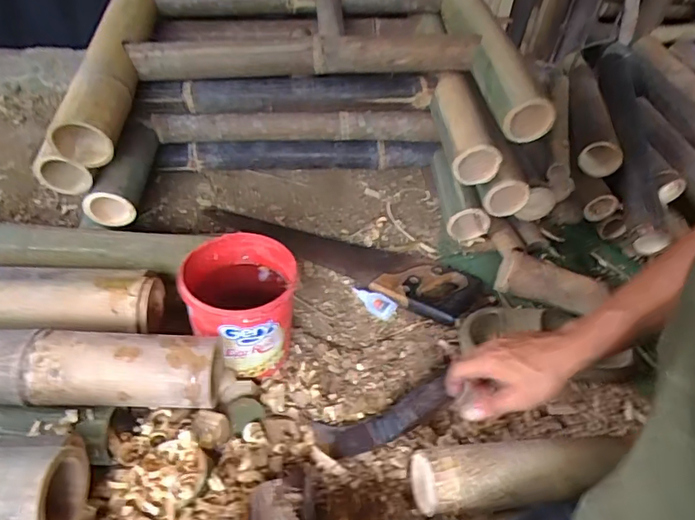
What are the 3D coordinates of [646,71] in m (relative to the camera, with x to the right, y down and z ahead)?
(0.723, -0.458, 1.192)

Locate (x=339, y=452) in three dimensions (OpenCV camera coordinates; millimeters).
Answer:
(-10, 240, 613)

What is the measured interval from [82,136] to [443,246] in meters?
0.601

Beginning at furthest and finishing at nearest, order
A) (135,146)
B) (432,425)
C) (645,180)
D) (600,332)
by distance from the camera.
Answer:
(645,180) → (135,146) → (432,425) → (600,332)

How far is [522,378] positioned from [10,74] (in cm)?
124.4

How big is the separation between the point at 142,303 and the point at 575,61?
1.296 meters

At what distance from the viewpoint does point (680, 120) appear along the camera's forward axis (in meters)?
1.052

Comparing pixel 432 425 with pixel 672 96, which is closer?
pixel 432 425

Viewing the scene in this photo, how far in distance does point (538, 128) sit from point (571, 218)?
11.29 inches

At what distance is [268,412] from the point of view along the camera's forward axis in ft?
2.086

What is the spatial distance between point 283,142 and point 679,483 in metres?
0.777

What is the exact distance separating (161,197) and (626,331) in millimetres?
785

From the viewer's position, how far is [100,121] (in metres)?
0.631

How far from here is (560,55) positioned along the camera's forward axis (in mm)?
1485

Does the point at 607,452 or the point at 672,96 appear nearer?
the point at 607,452

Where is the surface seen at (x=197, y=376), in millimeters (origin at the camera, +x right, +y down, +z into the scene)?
(-164, 127, 537)

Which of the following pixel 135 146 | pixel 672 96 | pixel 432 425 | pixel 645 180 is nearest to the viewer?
pixel 432 425

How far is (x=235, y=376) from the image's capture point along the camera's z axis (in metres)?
0.642

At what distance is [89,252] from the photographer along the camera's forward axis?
734 mm

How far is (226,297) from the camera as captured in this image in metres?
0.718

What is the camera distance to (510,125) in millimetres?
731

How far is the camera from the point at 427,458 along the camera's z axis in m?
0.546
